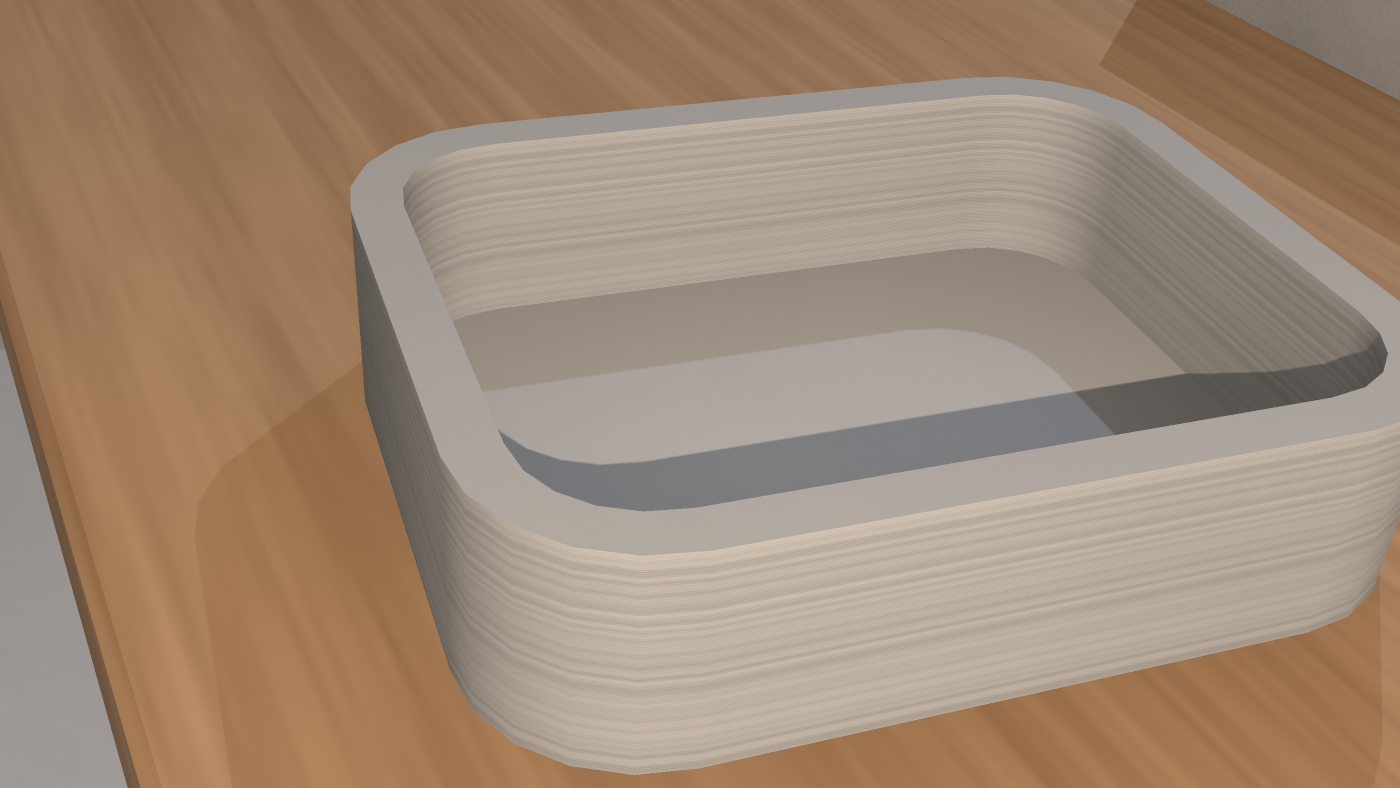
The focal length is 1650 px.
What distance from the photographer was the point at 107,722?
1.190m

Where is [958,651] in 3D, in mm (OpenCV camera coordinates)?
(29, 29, 187)

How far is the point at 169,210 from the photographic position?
28.4 cm

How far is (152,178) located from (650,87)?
0.101 metres

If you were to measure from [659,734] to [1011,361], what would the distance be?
9.8 cm

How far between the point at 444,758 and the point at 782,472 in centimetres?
6.5

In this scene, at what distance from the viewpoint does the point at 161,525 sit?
8.41 inches

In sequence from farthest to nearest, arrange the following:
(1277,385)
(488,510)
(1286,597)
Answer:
(1277,385), (1286,597), (488,510)

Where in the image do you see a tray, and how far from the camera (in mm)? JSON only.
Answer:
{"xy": [850, 359], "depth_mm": 250}

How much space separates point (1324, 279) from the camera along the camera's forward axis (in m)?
0.219

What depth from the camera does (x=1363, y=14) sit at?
0.357 metres

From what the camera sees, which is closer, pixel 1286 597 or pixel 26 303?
pixel 1286 597

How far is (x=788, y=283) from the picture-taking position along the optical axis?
10.55 inches

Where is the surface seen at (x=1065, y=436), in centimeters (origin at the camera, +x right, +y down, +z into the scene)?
(5.2, 0.6, 23.5)

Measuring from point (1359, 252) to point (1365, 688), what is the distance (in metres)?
0.118

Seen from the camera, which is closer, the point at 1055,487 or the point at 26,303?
the point at 1055,487

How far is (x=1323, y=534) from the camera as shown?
197 millimetres

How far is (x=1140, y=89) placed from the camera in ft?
1.150
